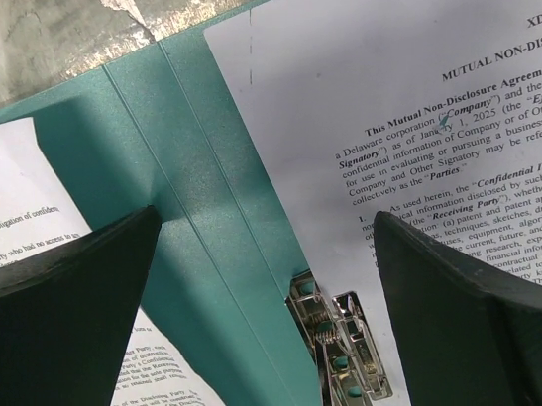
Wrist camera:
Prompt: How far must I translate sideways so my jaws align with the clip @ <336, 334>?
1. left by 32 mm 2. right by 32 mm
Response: 2

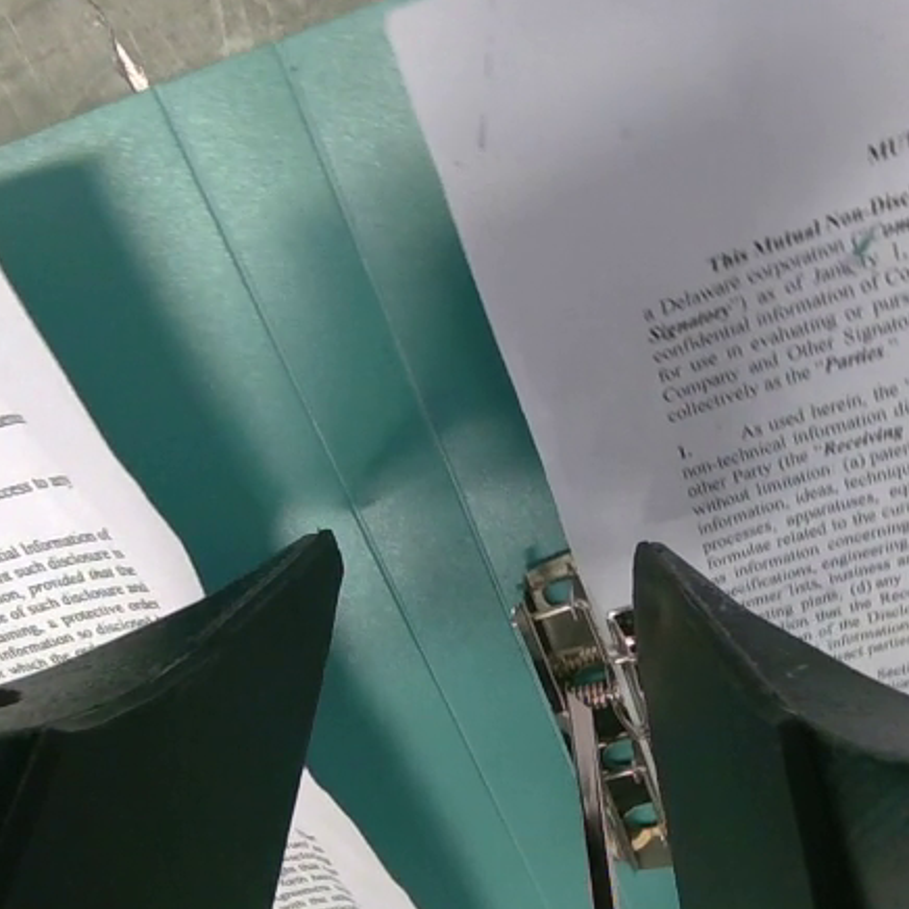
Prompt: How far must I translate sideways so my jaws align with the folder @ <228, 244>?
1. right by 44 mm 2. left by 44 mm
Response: 2

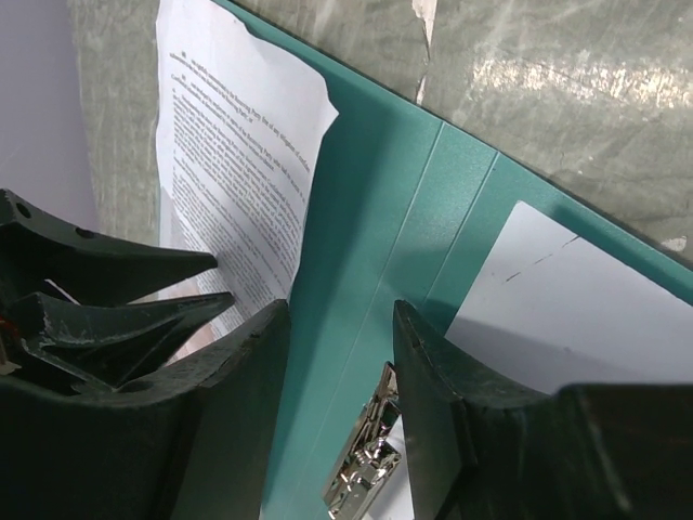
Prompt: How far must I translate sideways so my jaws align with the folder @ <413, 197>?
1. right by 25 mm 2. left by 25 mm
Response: 1

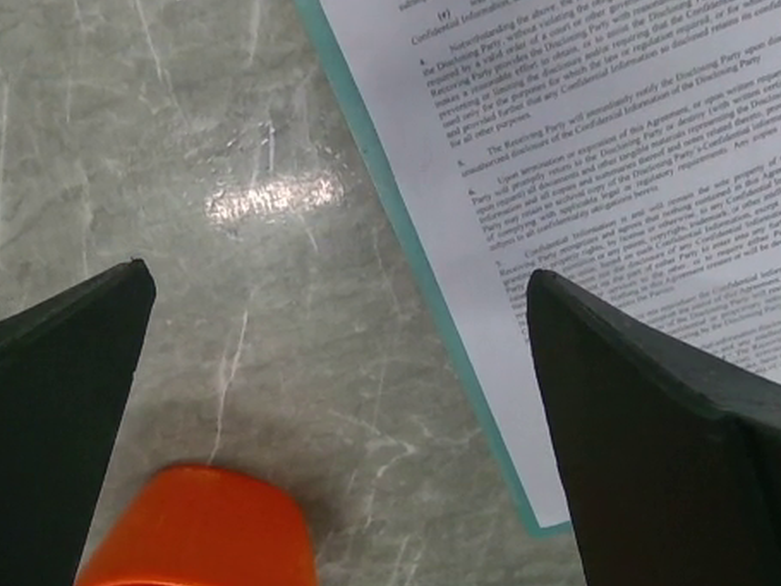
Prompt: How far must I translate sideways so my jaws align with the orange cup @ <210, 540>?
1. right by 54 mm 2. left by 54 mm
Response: 2

